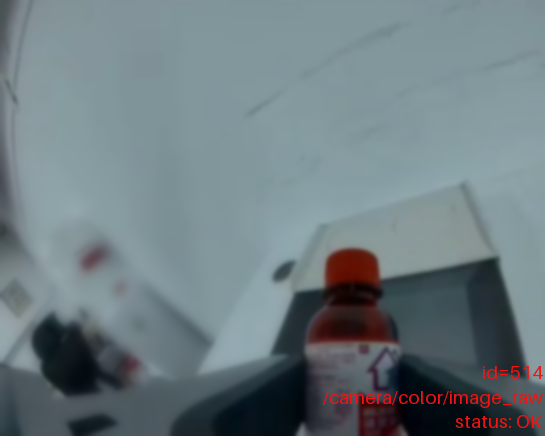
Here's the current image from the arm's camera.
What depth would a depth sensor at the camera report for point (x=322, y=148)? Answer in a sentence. Point (x=322, y=148) sits 41.1 cm from the camera.
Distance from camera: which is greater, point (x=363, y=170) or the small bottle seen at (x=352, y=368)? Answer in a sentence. Ranking point (x=363, y=170) and the small bottle seen at (x=352, y=368) by depth, the farther comes out as point (x=363, y=170).
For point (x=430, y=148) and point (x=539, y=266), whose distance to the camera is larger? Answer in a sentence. Of point (x=430, y=148) and point (x=539, y=266), the camera is farther from point (x=430, y=148).
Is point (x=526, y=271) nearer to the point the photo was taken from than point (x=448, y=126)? yes
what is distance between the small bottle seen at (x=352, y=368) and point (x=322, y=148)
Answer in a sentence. The segment joining the small bottle seen at (x=352, y=368) and point (x=322, y=148) has a length of 39.0 cm.
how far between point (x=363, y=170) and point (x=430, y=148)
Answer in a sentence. Measured point to point, point (x=363, y=170) and point (x=430, y=148) are 12.6 cm apart.
